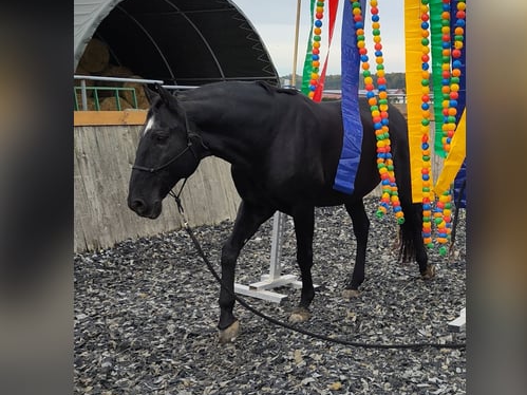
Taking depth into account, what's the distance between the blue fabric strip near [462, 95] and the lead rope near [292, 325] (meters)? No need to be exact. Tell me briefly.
1.8 m

